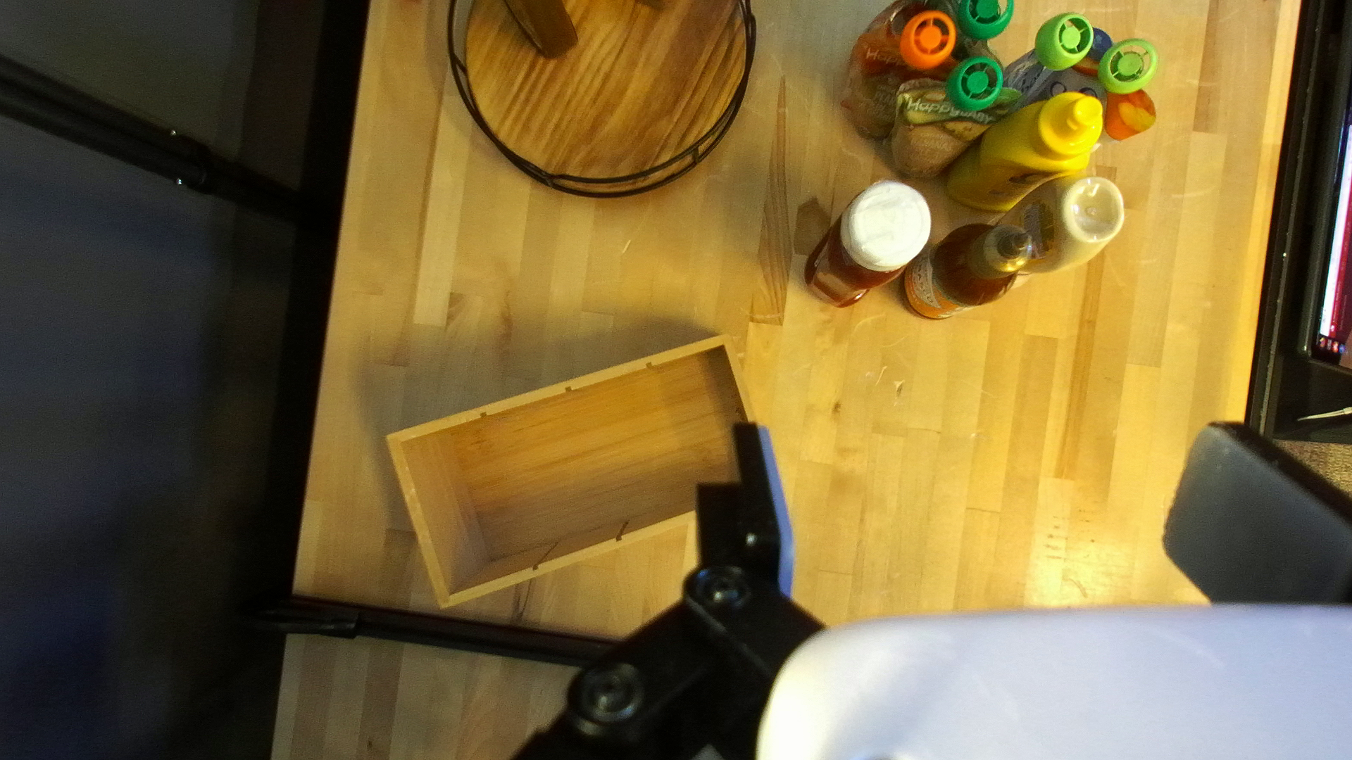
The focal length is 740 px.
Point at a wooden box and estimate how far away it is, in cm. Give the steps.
Pixel: (565, 387)
Endpoints: (412, 522), (732, 425)
Span in the image = sqrt((732 - 412)**2 + (522 - 425)**2) = 334 px
True span ~ 25.7 cm
Depth = focal length * true span / span in the image = 740 * 25.7 / 334 = 56.9 cm
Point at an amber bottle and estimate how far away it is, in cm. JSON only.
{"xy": [972, 271], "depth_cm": 48.4}
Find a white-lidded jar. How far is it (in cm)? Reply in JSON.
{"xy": [888, 226], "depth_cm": 46.4}
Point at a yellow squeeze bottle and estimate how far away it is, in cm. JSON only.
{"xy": [1036, 148], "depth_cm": 48.7}
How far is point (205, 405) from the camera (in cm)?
70.9
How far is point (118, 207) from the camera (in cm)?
59.3
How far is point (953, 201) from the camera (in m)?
0.610
